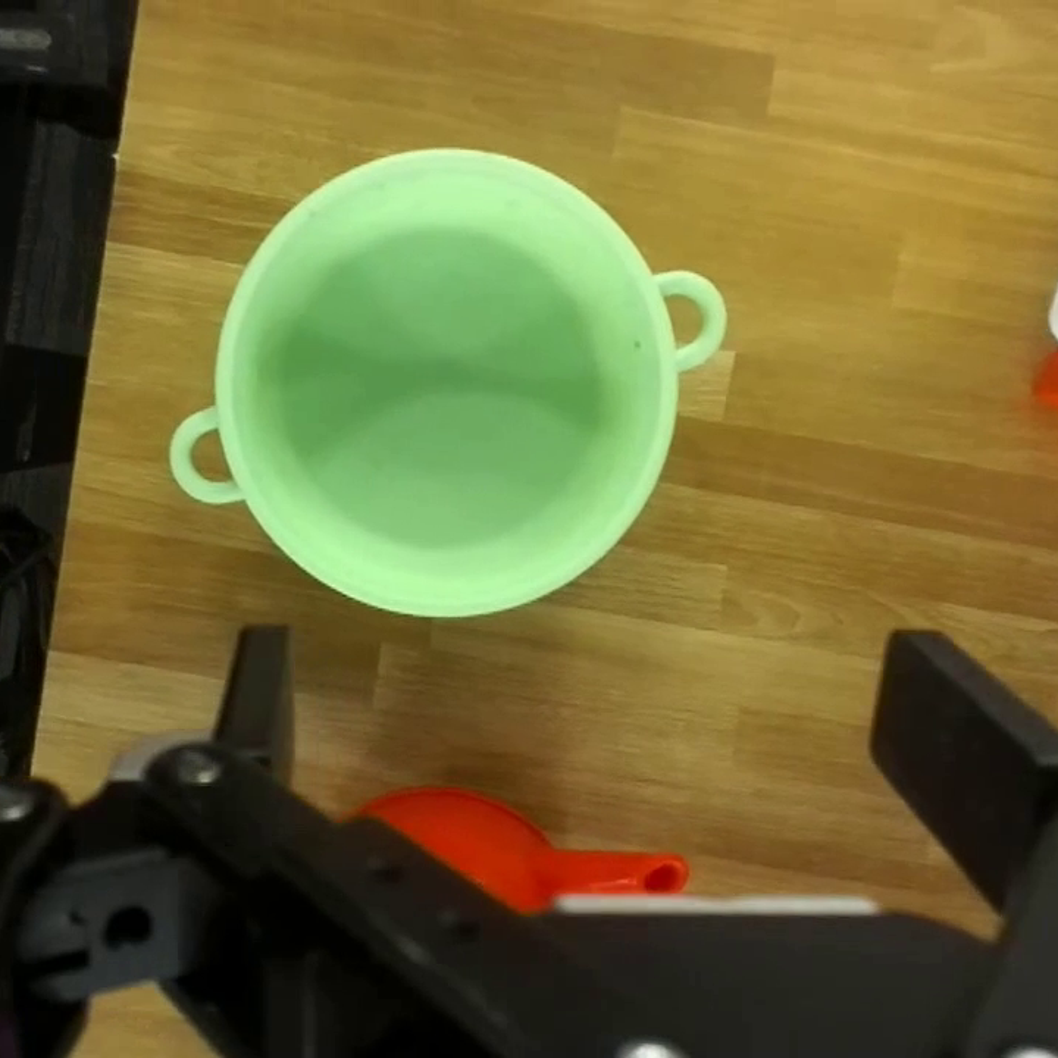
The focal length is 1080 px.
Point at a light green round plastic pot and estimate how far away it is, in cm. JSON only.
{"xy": [444, 409], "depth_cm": 41.1}
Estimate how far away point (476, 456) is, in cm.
41.3
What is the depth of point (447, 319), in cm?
40.6
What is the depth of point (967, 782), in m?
0.137
